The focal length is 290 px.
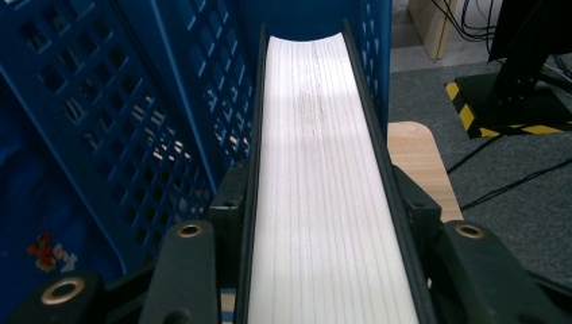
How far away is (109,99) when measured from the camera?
0.630 feet

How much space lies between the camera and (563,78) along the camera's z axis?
3.712ft

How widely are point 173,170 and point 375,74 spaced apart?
20.0 cm

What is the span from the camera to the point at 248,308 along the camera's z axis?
0.209 feet

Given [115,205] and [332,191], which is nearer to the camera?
[332,191]

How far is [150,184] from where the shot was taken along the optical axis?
0.740 feet

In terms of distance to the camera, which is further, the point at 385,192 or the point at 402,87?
the point at 402,87

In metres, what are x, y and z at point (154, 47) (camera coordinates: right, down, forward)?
(-0.098, -0.085, 0.219)

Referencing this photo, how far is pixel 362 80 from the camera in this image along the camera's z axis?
0.114m

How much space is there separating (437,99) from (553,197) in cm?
54.2

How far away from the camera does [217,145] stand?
15.1cm

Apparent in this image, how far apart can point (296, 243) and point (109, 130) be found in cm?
16.8

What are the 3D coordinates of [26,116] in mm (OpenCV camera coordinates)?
(-142, -25, 159)

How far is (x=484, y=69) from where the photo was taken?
1.299 metres

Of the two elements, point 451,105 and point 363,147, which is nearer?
point 363,147

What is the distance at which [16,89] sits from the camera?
13.4 cm

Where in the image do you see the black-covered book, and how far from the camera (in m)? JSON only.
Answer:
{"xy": [327, 182], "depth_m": 0.083}

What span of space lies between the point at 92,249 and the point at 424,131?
0.351 meters
